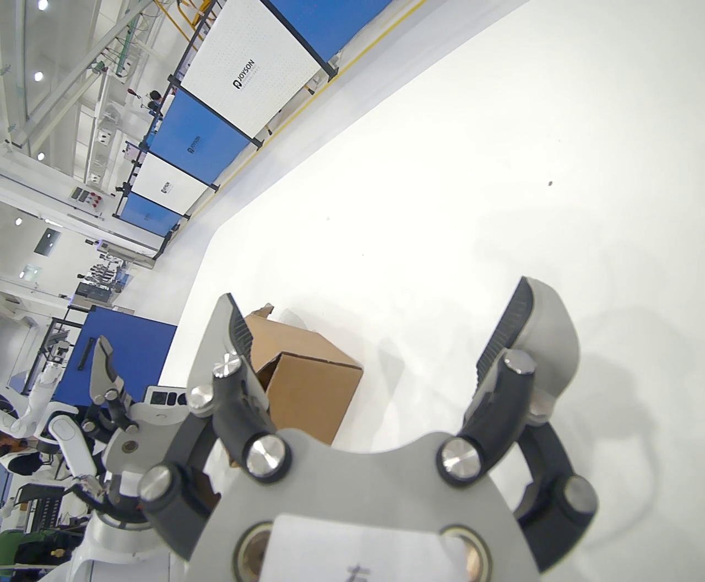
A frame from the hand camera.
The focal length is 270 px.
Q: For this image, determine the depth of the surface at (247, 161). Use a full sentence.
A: The estimated depth of the surface at (247, 161) from the camera is 386.8 centimetres.
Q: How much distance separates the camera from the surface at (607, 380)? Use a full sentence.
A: Looking through the camera, the surface at (607, 380) is about 12.9 centimetres away.
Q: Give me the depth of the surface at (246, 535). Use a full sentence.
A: Seen from the camera, the surface at (246, 535) lies at a depth of 4.7 centimetres.
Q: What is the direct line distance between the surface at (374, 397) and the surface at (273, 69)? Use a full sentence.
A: The direct distance between the surface at (374, 397) and the surface at (273, 69) works out to 373.4 centimetres.
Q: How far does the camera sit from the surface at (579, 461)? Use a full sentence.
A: Seen from the camera, the surface at (579, 461) lies at a depth of 12.4 centimetres.
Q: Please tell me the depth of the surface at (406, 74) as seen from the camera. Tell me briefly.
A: The surface at (406, 74) sits 178.2 centimetres from the camera.
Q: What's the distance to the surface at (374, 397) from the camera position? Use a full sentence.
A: Measured from the camera, the surface at (374, 397) is 21.0 centimetres away.
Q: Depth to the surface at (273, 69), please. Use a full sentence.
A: From where the picture was taken, the surface at (273, 69) is about 284.1 centimetres away.
